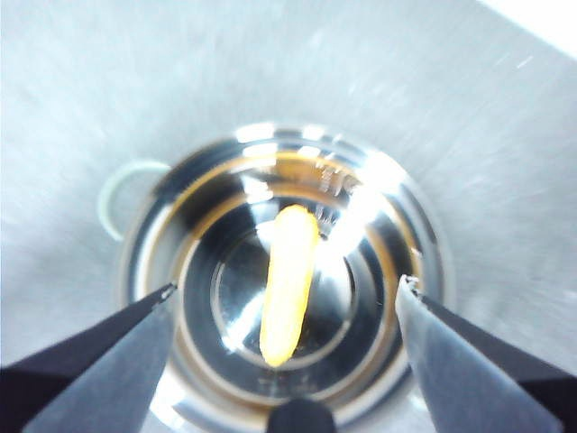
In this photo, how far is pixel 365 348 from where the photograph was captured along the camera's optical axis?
33.9 centimetres

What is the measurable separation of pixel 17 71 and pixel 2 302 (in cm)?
26.7

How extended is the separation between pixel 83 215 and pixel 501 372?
0.44m

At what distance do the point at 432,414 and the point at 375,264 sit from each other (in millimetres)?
250

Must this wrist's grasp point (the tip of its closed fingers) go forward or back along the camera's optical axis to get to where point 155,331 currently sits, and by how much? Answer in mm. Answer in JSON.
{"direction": "back", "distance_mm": 30}

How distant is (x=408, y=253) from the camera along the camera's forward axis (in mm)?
310

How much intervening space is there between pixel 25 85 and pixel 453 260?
1.698 ft

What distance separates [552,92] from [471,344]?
50.3 centimetres

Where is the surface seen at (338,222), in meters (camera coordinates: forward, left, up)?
(0.363, -0.038, -0.006)

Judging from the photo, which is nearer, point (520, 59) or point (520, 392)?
point (520, 392)

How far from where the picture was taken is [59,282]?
410mm

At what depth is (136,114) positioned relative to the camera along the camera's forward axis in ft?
1.52

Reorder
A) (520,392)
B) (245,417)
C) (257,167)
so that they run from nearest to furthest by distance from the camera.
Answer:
(520,392) → (245,417) → (257,167)

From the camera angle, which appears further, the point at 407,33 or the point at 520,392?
the point at 407,33

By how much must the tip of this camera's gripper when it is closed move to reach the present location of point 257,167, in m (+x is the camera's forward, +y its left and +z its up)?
(0.184, 0.030, 0.063)

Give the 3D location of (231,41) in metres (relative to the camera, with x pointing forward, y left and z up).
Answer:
(0.497, 0.078, 0.212)

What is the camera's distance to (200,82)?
0.48 meters

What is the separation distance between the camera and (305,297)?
0.34 metres

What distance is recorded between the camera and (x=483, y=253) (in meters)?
0.43

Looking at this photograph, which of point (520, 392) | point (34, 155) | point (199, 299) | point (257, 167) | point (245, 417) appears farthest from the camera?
point (34, 155)

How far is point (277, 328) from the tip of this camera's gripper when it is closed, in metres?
0.20

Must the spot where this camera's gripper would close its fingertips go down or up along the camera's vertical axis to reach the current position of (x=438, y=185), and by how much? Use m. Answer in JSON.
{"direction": "up", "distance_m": 0.059}

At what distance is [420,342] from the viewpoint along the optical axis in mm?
112

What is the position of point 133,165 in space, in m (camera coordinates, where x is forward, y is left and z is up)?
(0.447, 0.177, 0.054)

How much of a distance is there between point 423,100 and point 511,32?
0.499 feet

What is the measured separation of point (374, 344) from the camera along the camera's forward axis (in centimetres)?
33.6

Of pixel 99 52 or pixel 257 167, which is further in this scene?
pixel 99 52
